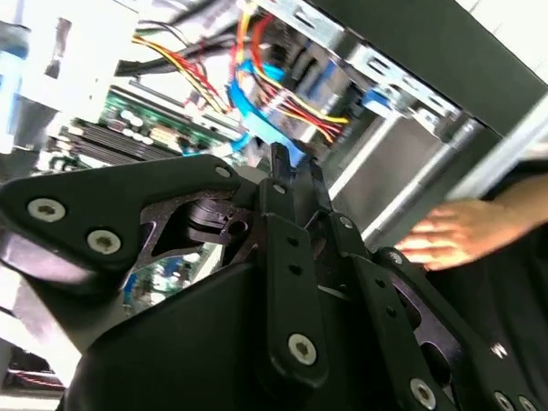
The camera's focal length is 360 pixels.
quick check: the point at column 195, row 63 or the point at column 519, row 182 closer to cam?
point at column 195, row 63
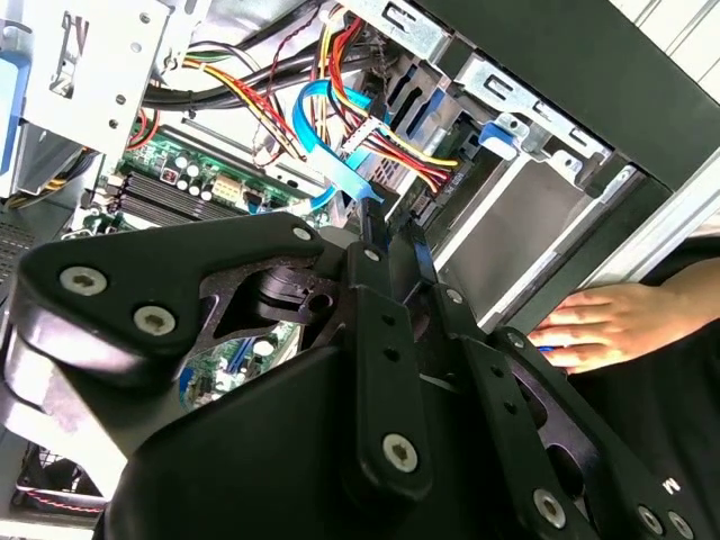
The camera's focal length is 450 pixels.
quick check: the point at column 35, row 455 or the point at column 658, row 311 closer to cam?
point at column 35, row 455
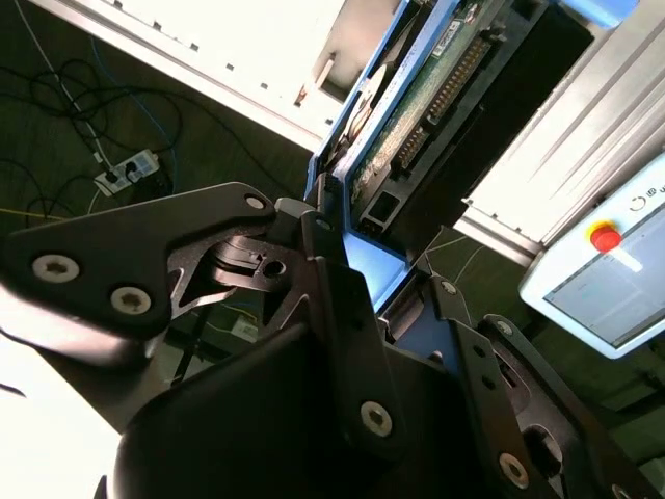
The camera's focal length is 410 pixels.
quick check: the point at column 310, row 411 or the point at column 467, row 23 closer to cam?
point at column 310, row 411
